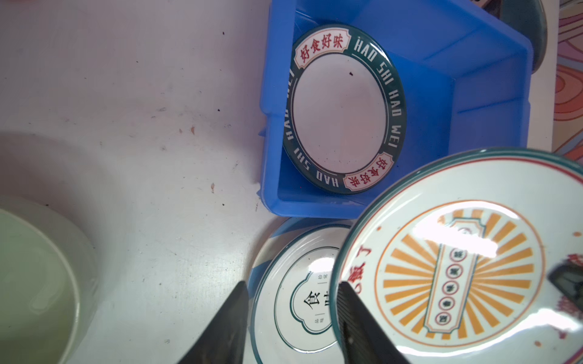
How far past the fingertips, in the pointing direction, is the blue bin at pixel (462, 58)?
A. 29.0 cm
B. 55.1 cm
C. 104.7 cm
A. 29.0 cm
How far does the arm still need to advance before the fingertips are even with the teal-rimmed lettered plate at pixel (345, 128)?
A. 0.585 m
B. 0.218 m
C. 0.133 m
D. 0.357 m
B. 0.218 m
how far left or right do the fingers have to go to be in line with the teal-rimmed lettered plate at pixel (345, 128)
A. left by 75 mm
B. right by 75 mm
B. right by 75 mm
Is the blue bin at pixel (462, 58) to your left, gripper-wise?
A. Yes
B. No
B. No
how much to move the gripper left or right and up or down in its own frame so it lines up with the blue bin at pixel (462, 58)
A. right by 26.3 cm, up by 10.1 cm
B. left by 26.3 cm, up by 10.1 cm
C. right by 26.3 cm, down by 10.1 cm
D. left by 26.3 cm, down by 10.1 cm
A. right by 26.3 cm, up by 10.1 cm
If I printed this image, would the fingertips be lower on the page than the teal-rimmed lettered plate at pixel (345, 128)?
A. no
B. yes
B. yes
